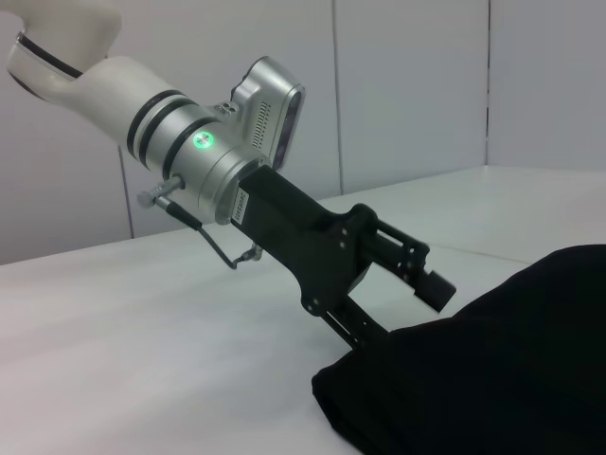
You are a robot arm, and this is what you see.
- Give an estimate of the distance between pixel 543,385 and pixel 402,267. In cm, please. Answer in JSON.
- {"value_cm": 11.5}
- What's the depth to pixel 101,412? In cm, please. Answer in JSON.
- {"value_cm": 35.4}
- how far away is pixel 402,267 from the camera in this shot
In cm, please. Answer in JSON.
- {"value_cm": 31.8}
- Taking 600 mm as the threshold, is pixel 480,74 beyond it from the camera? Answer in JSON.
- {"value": true}
